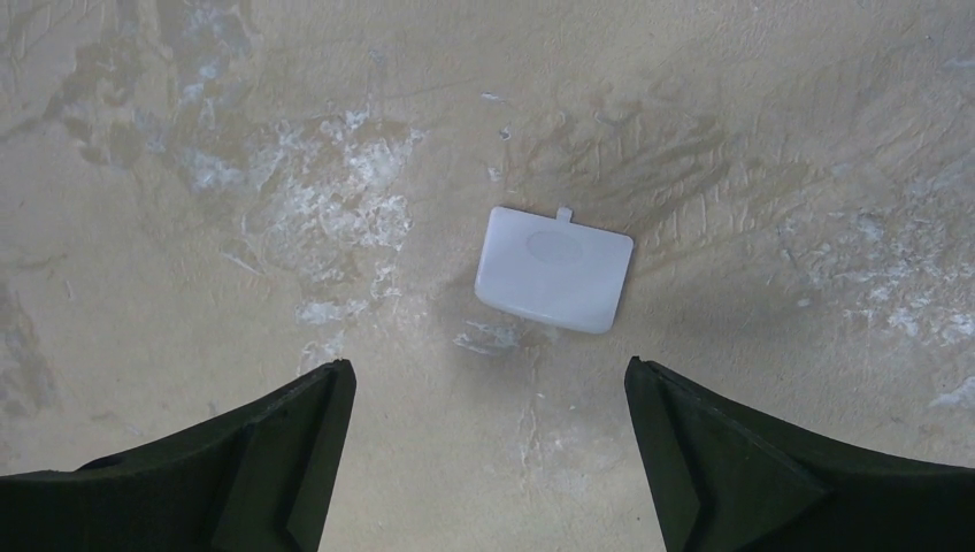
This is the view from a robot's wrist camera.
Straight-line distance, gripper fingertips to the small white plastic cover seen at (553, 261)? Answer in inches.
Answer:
1.7
